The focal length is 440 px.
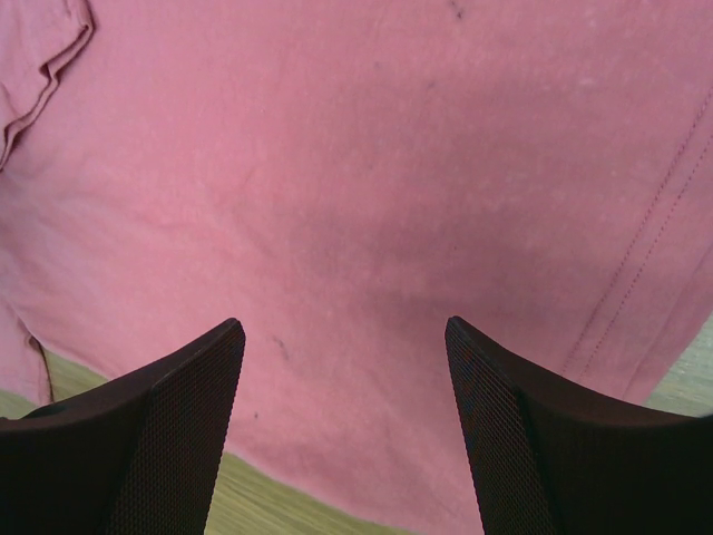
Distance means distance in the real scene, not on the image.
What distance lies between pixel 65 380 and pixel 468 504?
31.4cm

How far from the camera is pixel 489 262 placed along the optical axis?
0.17 m

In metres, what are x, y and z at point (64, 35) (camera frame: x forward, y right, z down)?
(0.244, -0.165, -0.132)

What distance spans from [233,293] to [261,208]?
0.170 feet

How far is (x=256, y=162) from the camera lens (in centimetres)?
21.0

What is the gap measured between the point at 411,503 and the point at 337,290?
0.377 ft

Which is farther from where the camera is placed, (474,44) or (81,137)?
(81,137)

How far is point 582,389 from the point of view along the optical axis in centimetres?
8.6

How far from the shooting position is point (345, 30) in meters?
0.17

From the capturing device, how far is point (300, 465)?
0.25 meters

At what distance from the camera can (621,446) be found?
5.0 centimetres

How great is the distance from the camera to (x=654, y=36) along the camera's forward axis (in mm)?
133

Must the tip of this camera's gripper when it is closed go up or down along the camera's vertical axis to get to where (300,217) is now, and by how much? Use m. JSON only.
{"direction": "up", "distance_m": 0.044}

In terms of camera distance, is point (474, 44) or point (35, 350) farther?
point (35, 350)

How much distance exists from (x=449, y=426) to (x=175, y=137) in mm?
198

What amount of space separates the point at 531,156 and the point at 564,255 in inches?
1.50

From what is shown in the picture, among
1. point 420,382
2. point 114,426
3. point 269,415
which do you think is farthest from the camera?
point 269,415

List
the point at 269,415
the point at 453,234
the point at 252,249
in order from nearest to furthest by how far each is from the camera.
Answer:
the point at 453,234 → the point at 252,249 → the point at 269,415

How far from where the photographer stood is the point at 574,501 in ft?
0.21

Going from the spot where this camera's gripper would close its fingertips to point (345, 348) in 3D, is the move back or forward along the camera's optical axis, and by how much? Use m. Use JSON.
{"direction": "forward", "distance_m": 0.065}

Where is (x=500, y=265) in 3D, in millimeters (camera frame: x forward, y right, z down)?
(172, 55, -2)

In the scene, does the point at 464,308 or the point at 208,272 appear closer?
the point at 464,308

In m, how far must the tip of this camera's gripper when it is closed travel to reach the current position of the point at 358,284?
0.06

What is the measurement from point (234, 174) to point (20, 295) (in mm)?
242

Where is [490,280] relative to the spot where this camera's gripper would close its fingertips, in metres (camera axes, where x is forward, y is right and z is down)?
(0.026, 0.058, -0.015)

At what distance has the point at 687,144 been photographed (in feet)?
0.45

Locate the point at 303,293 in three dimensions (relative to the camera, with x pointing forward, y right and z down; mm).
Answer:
(217, -27, 11)
